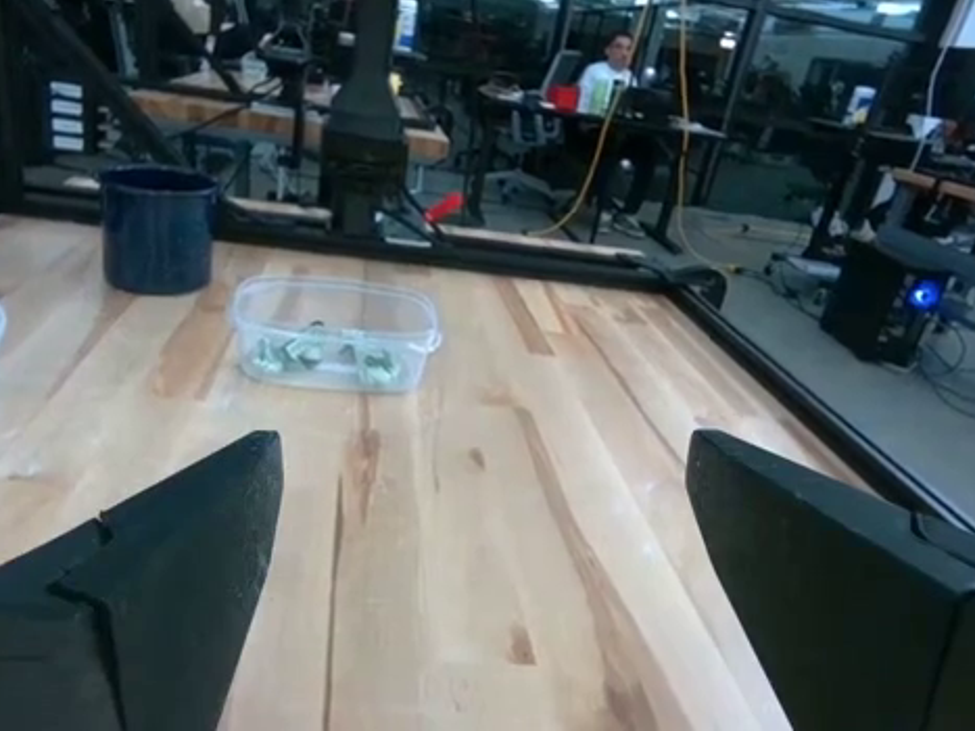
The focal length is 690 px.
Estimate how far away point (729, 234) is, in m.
4.384
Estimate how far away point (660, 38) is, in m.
3.465
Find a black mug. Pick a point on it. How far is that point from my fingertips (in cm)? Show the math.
Where the fingertips would meet: at (501, 468), depth ≈ 10.9 cm
Black mug: at (161, 228), depth ≈ 54.3 cm
Ahead = object depth − fingertip depth = 54.3 − 10.9 = 43.4 cm
Right of the fingertips ≈ -22.8 cm
Down from the fingertips ≈ -11.7 cm
Distance = √(ahead² + right² + down²) = √(43.4² + (-22.8)² + (-11.7)²) = 50.4 cm
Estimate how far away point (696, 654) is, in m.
0.302
